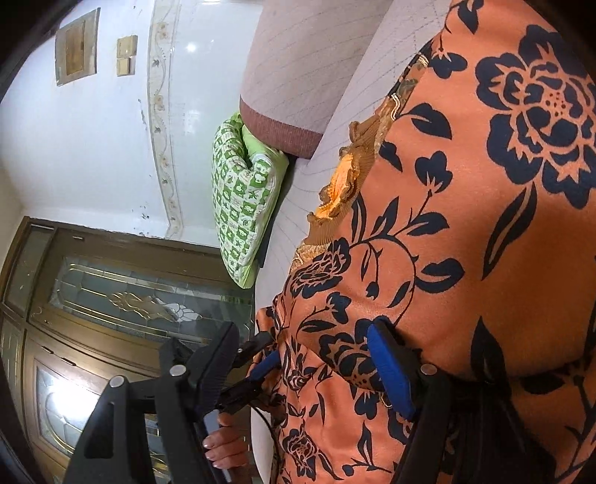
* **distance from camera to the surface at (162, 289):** 107.8 cm
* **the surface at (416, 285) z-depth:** 9.7 cm
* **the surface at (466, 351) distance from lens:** 6.4 cm
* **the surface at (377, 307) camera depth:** 12.1 cm
